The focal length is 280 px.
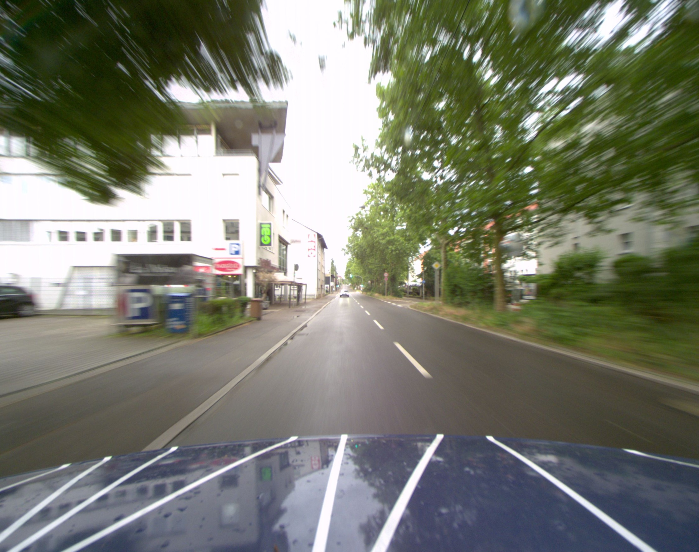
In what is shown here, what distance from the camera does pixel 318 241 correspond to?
4521 cm

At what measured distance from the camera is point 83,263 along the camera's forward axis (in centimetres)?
1968

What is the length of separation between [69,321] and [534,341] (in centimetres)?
1766

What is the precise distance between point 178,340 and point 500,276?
12.1 meters

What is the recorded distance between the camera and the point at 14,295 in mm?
11872

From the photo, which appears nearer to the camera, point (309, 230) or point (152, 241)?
point (152, 241)

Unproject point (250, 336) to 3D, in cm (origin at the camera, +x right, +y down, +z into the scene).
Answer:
(-345, 211, 967)

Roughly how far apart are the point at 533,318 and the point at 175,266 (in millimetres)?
10918

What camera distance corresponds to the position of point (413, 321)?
1422 cm

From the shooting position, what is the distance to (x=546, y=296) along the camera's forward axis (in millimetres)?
17741

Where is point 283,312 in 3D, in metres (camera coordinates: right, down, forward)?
(-4.54, 2.51, 19.30)

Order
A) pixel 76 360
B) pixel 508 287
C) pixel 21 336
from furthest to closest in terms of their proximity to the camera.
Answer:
pixel 508 287
pixel 21 336
pixel 76 360

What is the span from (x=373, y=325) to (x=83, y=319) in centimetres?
1321

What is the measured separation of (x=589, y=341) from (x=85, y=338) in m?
13.9

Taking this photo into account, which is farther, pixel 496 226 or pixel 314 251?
pixel 314 251

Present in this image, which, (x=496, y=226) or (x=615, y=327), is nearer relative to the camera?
(x=615, y=327)

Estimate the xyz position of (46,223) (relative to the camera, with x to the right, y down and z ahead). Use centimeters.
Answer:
(-2215, -381, 2060)

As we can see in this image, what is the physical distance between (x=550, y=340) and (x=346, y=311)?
601 inches

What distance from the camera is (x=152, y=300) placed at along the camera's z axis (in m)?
8.41

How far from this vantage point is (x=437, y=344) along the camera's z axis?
27.5 ft

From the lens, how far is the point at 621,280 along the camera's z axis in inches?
253

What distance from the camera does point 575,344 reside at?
6.41m

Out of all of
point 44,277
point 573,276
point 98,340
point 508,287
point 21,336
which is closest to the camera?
point 98,340
